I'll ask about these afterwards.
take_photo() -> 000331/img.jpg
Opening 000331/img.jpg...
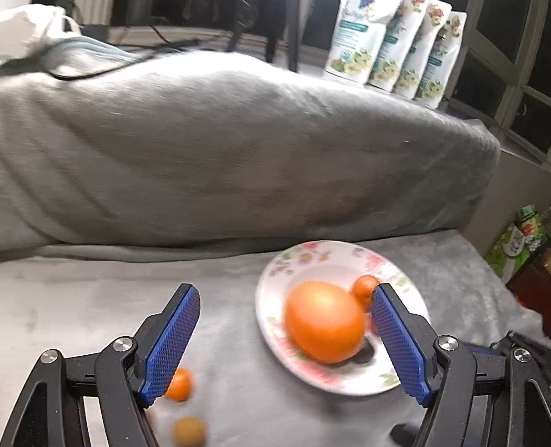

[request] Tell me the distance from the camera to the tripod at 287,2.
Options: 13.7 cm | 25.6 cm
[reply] 25.6 cm
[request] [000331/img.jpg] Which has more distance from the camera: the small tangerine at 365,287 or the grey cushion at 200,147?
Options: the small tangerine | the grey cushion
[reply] the small tangerine
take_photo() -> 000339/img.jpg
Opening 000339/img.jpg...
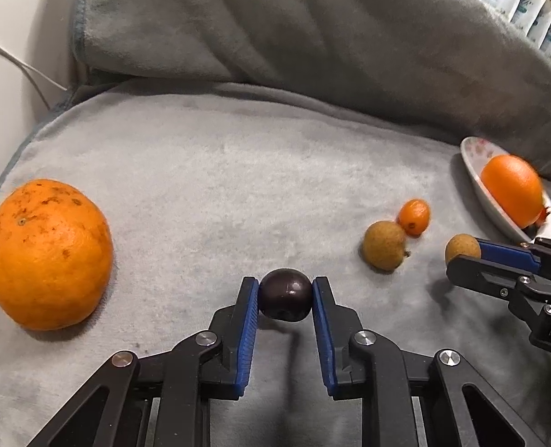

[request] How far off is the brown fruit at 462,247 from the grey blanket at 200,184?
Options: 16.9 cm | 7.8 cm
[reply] 16.9 cm
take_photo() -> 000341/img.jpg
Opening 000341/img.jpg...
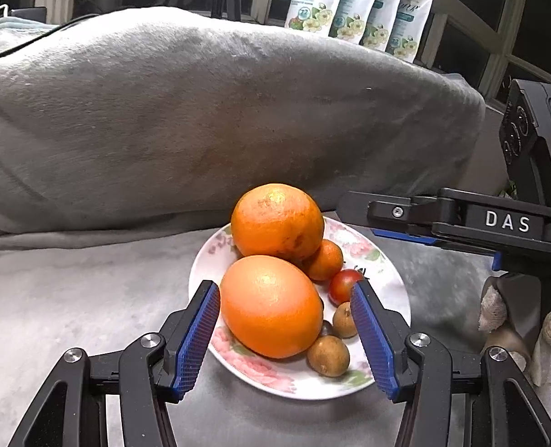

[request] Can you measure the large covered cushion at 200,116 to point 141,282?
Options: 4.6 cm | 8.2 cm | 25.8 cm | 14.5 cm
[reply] 14.5 cm
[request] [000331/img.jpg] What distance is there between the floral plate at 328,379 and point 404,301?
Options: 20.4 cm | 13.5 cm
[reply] 13.5 cm
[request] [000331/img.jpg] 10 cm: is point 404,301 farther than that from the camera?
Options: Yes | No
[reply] Yes
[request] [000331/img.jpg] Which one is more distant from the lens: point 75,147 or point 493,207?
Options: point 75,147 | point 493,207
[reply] point 493,207
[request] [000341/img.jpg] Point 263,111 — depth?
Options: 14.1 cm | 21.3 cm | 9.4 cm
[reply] 21.3 cm
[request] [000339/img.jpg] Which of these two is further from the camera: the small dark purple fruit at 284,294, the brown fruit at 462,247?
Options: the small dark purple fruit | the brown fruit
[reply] the brown fruit
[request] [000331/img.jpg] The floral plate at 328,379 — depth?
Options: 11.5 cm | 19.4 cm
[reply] 19.4 cm
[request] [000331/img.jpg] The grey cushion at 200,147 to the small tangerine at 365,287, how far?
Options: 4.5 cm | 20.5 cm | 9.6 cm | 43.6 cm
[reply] 20.5 cm
